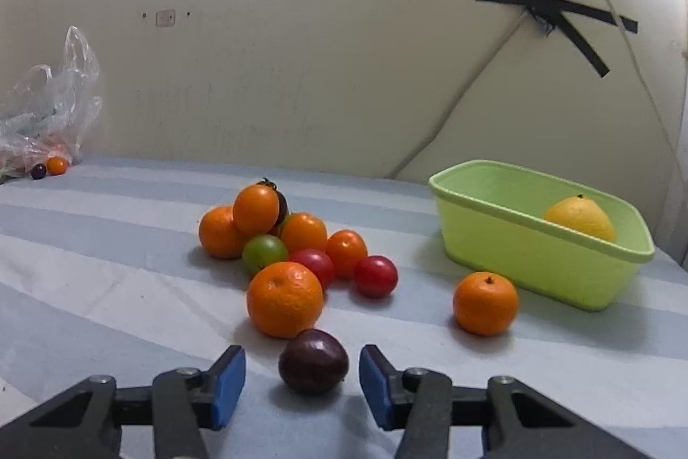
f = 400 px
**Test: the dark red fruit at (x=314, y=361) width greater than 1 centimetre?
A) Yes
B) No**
A) Yes

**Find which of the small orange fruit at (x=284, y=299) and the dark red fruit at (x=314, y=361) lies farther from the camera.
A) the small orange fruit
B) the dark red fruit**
A) the small orange fruit

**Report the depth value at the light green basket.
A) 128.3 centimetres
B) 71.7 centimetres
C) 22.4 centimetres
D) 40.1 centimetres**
C) 22.4 centimetres

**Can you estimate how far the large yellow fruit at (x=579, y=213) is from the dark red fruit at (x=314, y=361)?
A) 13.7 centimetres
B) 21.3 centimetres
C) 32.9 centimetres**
B) 21.3 centimetres

